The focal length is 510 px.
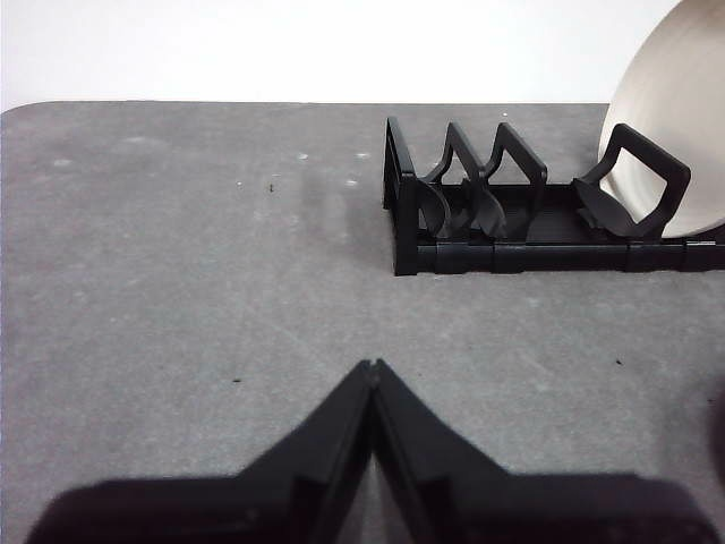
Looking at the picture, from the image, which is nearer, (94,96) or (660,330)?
(660,330)

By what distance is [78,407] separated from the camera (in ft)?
0.857

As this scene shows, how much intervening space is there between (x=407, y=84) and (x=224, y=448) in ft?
1.938

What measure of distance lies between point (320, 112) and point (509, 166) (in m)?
0.262

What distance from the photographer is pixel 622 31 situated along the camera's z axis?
69.9 centimetres

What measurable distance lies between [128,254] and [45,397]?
0.443ft

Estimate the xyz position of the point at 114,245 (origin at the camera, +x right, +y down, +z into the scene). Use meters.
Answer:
(-0.191, -0.021, 0.386)

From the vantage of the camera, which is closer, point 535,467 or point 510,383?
point 535,467

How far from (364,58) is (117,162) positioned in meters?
0.346

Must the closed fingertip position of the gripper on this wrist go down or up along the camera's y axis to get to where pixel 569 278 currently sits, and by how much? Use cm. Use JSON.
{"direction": "up", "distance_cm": 2.6}

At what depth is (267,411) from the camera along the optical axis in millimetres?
263

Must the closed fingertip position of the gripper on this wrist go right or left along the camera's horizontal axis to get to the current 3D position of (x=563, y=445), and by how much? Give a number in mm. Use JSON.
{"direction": "right", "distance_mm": 93}

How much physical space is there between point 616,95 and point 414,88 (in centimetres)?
31.8

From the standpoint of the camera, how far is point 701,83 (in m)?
0.399

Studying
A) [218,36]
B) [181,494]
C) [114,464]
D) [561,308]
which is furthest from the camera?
[218,36]

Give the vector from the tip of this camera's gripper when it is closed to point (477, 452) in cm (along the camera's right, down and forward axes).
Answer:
(1.7, 0.0, -3.8)

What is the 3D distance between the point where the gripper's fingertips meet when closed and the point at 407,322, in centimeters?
20.4

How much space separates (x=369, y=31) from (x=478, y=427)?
56.9 cm

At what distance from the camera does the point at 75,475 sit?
0.230m

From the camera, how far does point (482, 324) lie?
32.7cm

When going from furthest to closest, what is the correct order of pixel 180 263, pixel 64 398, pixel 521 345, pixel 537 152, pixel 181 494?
pixel 537 152, pixel 180 263, pixel 521 345, pixel 64 398, pixel 181 494

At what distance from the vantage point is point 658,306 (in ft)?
1.145

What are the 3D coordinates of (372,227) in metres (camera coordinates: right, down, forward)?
(0.001, -0.038, 0.424)

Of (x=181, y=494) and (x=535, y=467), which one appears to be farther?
(x=535, y=467)

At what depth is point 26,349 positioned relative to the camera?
11.52 inches

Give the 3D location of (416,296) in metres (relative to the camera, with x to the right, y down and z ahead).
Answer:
(0.031, 0.016, 0.349)

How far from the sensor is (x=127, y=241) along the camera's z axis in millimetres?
391
